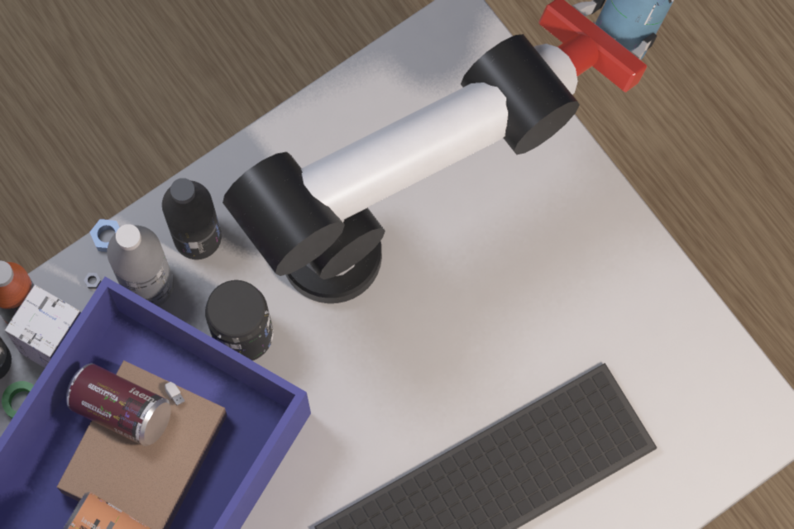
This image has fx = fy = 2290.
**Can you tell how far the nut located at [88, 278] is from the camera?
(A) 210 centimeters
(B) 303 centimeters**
B

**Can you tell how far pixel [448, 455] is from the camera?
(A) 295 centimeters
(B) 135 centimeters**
A

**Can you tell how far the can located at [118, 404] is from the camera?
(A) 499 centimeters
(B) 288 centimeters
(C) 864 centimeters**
B

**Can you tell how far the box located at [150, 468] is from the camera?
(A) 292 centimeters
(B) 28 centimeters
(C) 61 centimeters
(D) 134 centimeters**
A

